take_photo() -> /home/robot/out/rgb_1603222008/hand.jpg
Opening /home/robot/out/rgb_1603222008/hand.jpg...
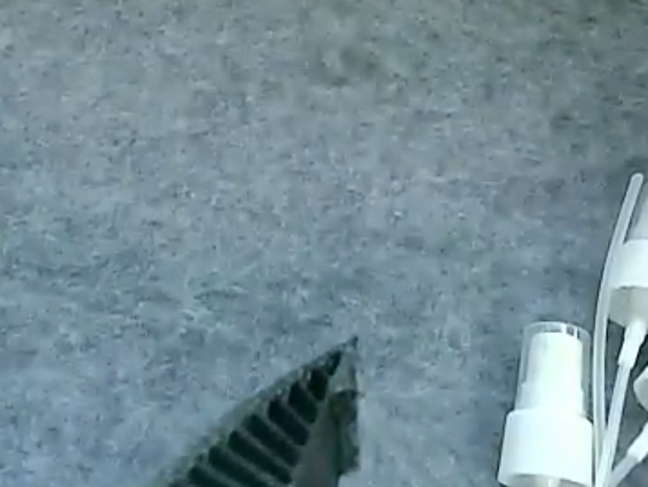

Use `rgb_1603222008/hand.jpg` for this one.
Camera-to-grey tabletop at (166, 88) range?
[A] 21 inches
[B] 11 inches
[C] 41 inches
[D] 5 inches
B
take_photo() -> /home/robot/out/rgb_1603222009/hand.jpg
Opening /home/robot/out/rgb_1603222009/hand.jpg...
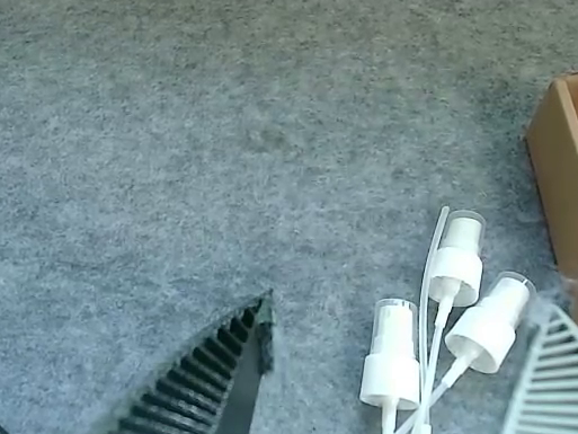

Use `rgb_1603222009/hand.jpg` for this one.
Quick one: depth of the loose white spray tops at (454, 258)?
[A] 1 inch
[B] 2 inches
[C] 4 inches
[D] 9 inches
D
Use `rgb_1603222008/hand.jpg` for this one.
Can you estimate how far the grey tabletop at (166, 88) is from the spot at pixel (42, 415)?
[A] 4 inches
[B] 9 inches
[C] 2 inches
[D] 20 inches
A
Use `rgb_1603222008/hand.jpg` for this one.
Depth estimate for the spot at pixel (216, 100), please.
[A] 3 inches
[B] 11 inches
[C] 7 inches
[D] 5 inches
B
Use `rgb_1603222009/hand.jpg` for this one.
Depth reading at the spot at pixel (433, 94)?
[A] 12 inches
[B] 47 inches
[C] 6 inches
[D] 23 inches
A
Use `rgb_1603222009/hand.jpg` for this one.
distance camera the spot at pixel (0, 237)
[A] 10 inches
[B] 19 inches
A
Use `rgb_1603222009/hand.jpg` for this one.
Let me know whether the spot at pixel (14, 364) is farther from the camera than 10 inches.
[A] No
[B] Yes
A
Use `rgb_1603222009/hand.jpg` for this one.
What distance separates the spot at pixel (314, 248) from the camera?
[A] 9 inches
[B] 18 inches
A
